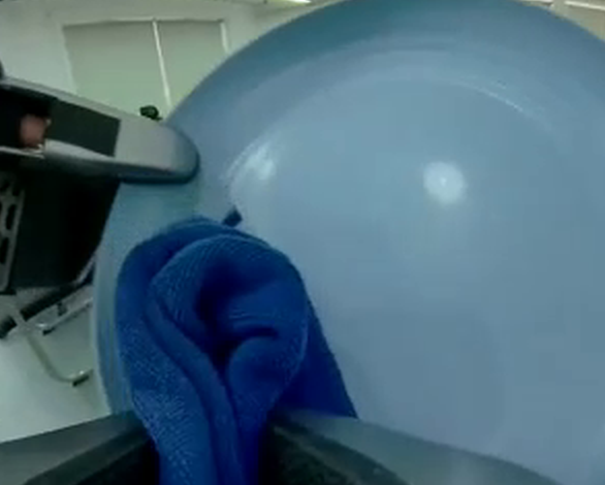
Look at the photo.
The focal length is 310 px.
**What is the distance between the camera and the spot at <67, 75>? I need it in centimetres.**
302.1 centimetres.

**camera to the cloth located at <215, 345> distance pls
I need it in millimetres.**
Looks like 89 millimetres.

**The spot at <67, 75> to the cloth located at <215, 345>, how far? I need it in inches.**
Around 186.3 inches, point to point.

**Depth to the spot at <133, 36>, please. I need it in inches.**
It's 147.7 inches away.

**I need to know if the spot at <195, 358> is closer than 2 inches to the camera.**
No

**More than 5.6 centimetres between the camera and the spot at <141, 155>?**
Yes

